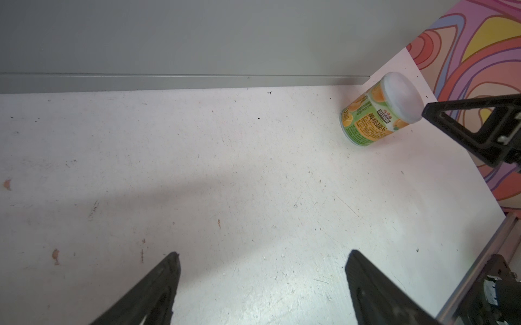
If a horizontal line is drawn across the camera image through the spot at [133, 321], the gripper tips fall above it.
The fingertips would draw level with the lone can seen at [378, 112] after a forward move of 7.7 in.
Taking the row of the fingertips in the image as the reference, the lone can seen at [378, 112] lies above it.
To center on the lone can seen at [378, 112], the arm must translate right.
